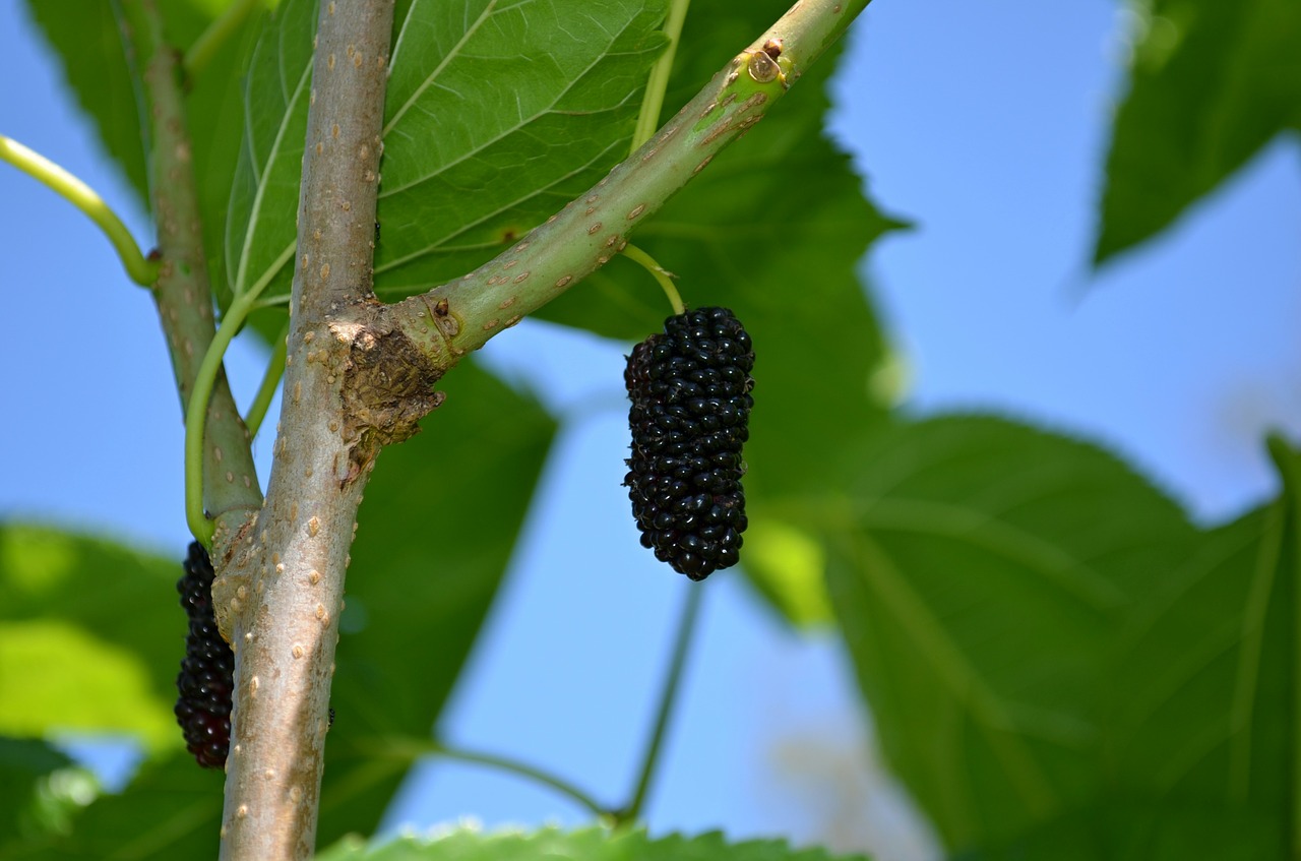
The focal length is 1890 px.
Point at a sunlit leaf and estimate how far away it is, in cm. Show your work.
Position in the image: (993, 609)
Edges: (993, 422), (993, 839)
Apparent size = 839 - 422 = 417 px
Physical size: about 6.9 cm
Distance = focal length * physical size / apparent size = 1890 * 6.9 / 417 = 31.3 cm
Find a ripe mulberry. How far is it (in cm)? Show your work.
Position in the image: (691, 438)
Edges: (688, 576), (693, 311)
Apparent size = sqrt((693 - 688)^2 + (576 - 311)^2) = 265 px
Physical size: about 2.5 cm
Distance = focal length * physical size / apparent size = 1890 * 2.5 / 265 = 17.8 cm
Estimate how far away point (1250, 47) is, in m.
0.287
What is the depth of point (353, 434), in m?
0.167
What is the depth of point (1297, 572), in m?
0.262
